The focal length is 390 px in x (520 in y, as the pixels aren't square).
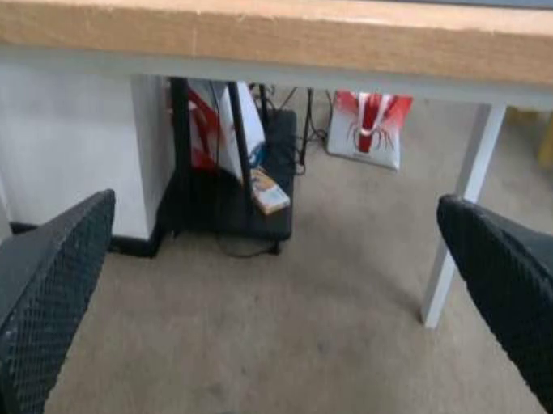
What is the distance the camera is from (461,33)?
19.4 cm

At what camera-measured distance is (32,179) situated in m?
1.063

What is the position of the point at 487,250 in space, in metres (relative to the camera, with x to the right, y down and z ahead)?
(0.053, 0.008, 0.104)

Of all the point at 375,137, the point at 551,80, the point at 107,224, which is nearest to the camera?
the point at 107,224

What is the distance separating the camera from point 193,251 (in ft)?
3.904

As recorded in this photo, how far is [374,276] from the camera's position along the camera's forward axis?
118.1 cm

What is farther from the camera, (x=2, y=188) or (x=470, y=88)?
(x=2, y=188)

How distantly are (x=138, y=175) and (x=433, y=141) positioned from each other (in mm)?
1315

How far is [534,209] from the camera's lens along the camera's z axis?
148.0 centimetres

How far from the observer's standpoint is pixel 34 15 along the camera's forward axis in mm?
211

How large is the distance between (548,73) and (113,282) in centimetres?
107.8

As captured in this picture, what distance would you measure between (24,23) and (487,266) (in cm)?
24.6

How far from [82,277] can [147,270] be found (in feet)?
3.584

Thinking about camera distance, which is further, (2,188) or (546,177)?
(546,177)

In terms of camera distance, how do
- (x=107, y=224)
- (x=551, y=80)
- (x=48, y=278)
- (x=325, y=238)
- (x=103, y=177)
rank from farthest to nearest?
(x=325, y=238)
(x=103, y=177)
(x=551, y=80)
(x=107, y=224)
(x=48, y=278)

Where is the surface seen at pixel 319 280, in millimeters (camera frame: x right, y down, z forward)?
(121, 157, 1151)

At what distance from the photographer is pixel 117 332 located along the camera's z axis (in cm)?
96.7

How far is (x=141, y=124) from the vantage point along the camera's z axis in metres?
1.015

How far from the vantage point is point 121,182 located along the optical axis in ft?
3.457

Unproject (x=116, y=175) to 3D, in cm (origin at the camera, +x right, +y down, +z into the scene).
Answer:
(-43.8, -6.4, 104.6)

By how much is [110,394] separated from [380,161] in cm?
116.6

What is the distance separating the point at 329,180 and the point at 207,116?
1.841 ft

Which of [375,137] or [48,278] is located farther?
[375,137]
